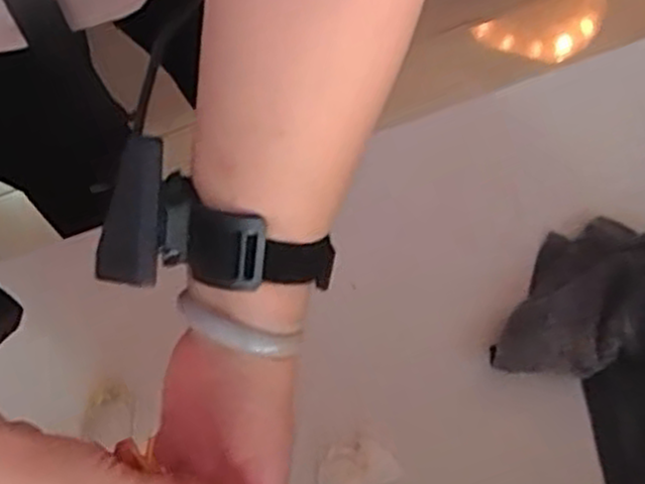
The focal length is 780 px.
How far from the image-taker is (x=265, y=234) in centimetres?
33.9

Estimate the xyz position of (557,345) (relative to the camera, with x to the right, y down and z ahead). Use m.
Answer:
(0.155, 0.070, 0.521)

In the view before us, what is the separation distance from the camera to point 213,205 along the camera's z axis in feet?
1.122

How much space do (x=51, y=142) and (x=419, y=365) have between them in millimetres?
389

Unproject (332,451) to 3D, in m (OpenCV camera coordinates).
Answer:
(0.007, 0.145, 0.525)

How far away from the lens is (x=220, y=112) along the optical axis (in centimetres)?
33.3

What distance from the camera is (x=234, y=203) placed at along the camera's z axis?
33.3cm

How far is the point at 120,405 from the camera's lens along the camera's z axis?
525 millimetres

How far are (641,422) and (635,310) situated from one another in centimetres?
8.9

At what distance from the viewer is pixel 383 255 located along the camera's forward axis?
0.595m

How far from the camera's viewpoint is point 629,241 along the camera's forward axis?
55.9 centimetres

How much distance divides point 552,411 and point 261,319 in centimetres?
29.4

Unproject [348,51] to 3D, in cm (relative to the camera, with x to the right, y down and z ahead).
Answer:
(0.9, -7.1, 30.3)

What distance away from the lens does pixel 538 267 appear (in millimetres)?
571

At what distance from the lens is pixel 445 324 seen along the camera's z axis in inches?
22.88

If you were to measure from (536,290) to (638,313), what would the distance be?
0.074m
